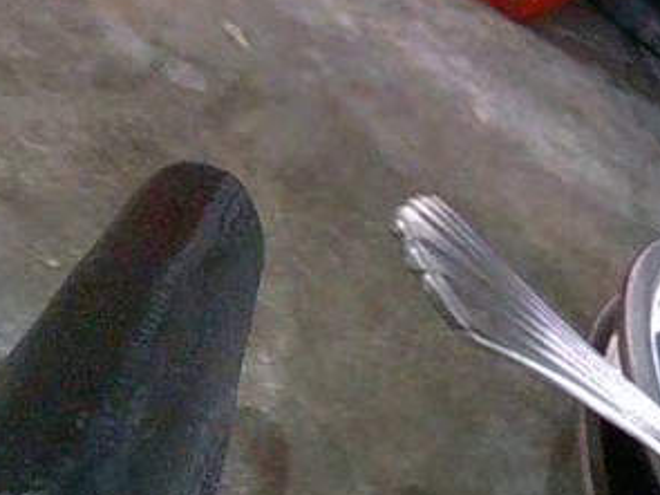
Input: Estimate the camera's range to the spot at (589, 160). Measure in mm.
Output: Looks like 306mm.
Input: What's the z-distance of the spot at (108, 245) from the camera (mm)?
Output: Roughly 81mm.
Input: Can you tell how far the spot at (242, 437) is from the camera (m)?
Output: The depth is 0.147m.
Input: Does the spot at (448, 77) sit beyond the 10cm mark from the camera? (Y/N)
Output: Y.
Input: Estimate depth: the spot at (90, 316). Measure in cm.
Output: Around 7.1cm.
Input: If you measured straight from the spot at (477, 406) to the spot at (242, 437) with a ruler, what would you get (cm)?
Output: Straight line: 5.5cm.
